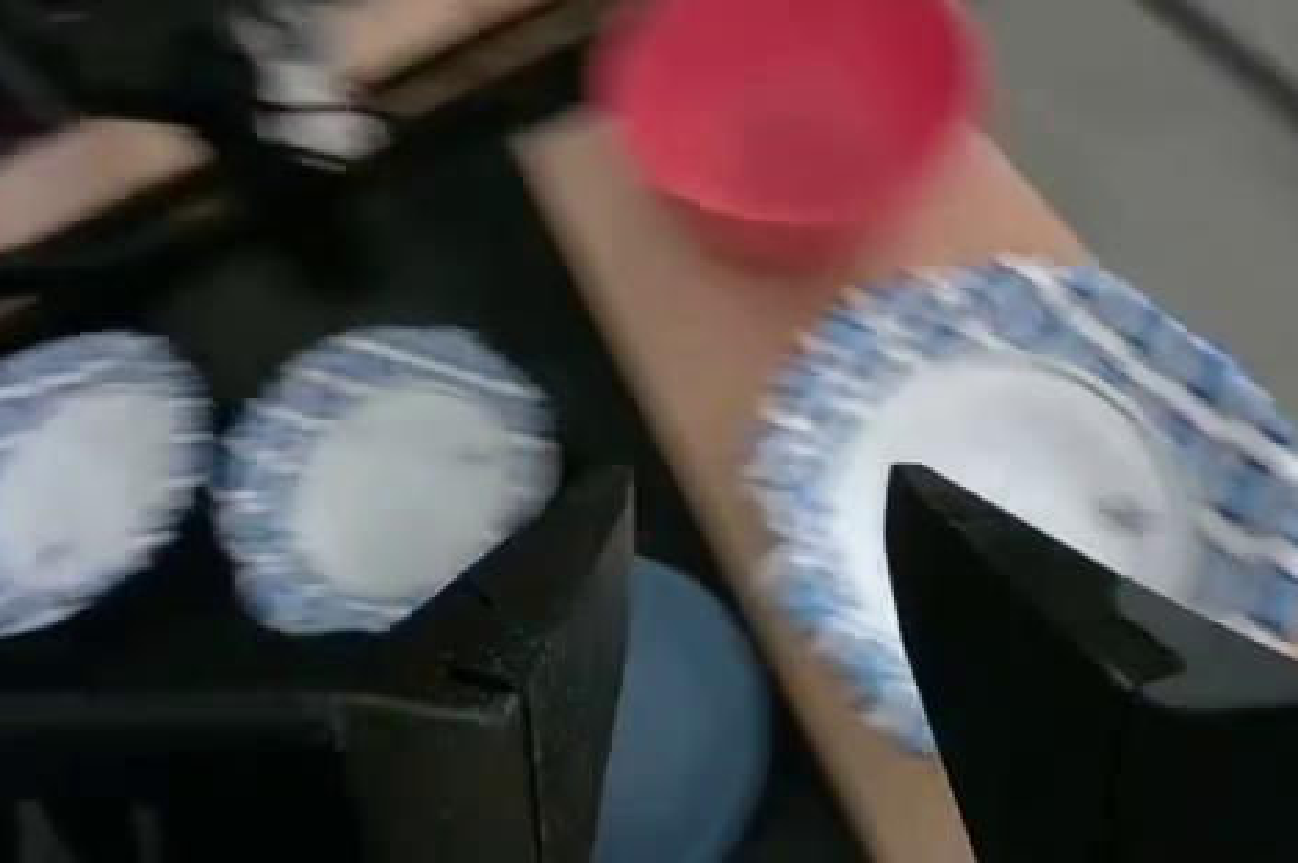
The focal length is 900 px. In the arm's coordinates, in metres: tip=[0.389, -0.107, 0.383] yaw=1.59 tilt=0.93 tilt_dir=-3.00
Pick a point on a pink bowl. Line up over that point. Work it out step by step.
Pink bowl: pixel (790, 76)
Where the gripper would land: (836, 818)
Offset right in the image ~ 0.005 m (as if seen from straight overhead; perspective puts the point's pixel left of the landing spot)
Offset up in the image ~ 0.293 m
Image right, in the arm's axes = (cos(yaw), sin(yaw)) = (cos(1.59), sin(1.59)) = (-0.019, 1.000)
Image up, in the arm's axes = (-sin(yaw), cos(yaw)) = (-1.000, -0.019)
Move = offset right * image right + offset up * image up = 0.005 * (-0.019, 1.000) + 0.293 * (-1.000, -0.019) = (-0.293, -0.001) m
Target = tip + move = (0.389, -0.107) + (-0.293, -0.001) = (0.096, -0.108) m
Distance to move = sqrt((-0.293)**2 + (-0.001)**2) = 0.293 m
Already lined up (within 0.02 m)? 0.293 >= 0.02, so no
